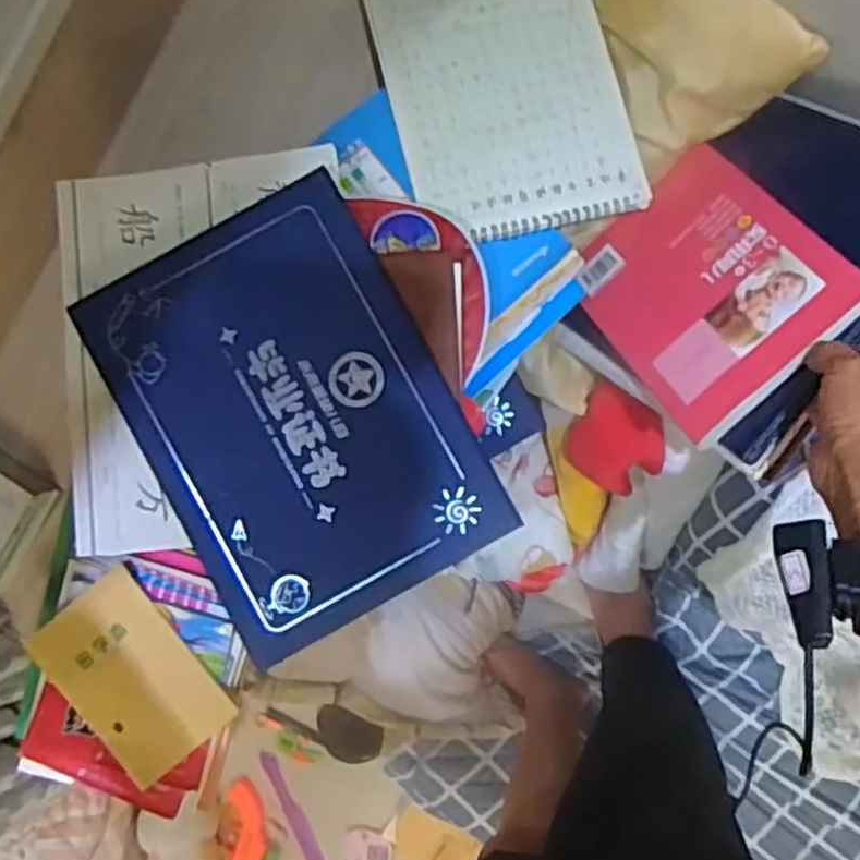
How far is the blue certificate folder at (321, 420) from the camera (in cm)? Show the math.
Edges: (199, 231), (398, 597)
Real size ≈ 32.3 cm
Size in pixels = √((398 - 199)² + (597 - 231)²) = 417 px
Focal length ≈ 820 px
Distance = focal length × real size / size in pixels = 820 × 32.3 / 417 = 63.5 cm
